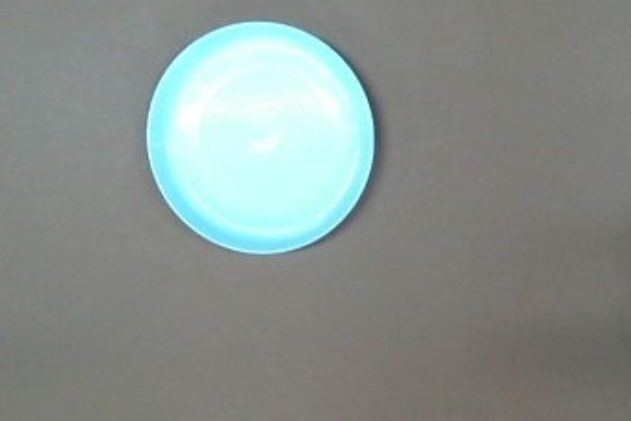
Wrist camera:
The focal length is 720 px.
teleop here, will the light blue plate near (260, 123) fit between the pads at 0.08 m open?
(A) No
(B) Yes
(A) No

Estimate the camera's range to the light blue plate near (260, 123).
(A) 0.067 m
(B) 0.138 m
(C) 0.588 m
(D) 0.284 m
(C) 0.588 m

